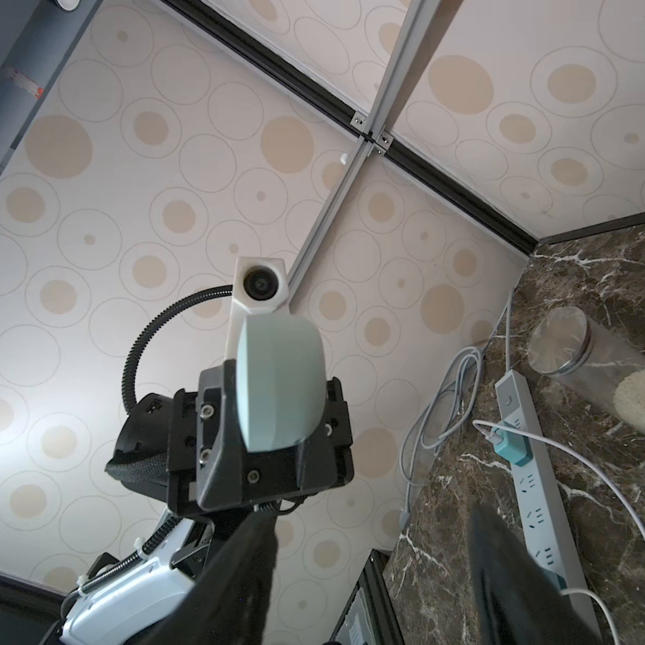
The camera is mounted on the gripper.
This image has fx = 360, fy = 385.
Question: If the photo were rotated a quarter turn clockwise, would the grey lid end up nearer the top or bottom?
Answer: bottom

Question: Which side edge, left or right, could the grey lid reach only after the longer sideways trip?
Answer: left

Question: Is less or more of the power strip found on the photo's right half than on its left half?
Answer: more

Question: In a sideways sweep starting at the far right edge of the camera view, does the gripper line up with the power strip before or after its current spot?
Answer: before

